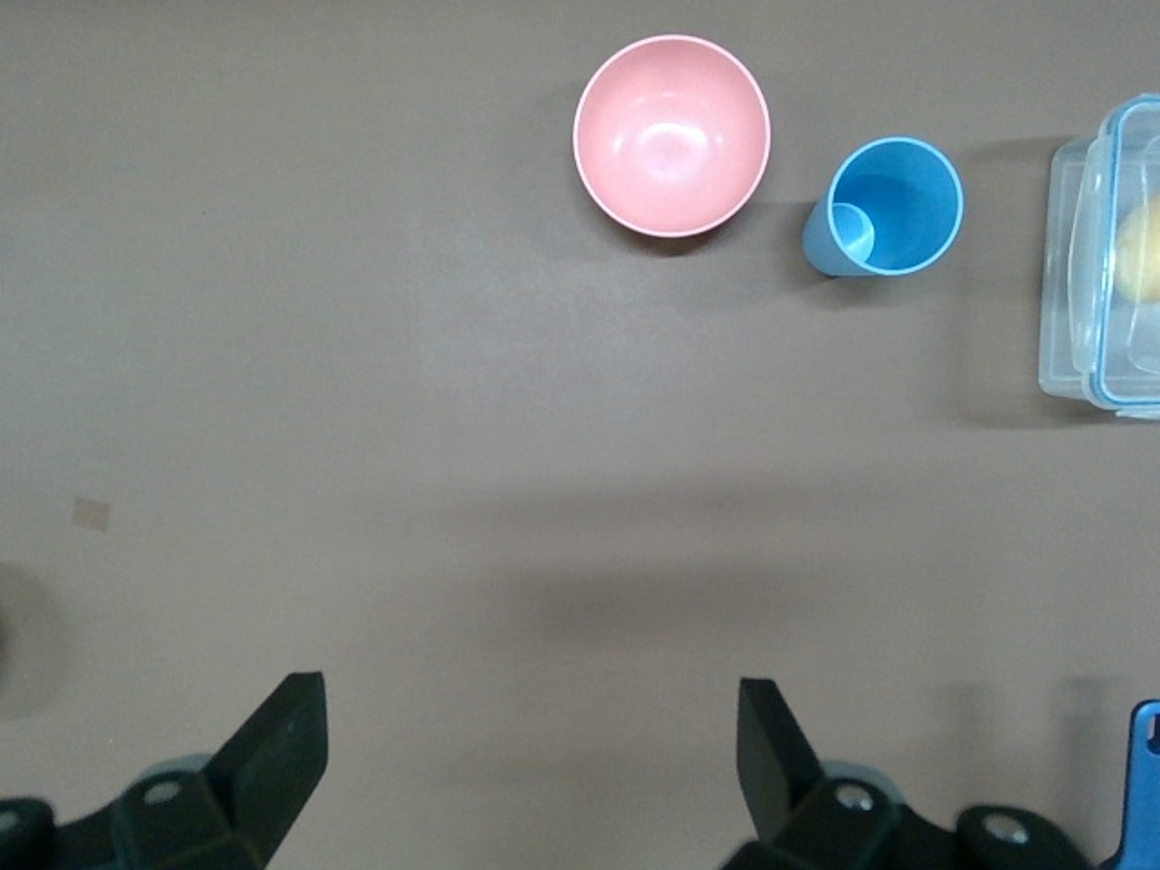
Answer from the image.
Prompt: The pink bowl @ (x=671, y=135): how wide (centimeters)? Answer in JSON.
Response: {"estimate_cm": 13.4}

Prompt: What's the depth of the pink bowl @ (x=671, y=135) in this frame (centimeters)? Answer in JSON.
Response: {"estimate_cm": 51.9}

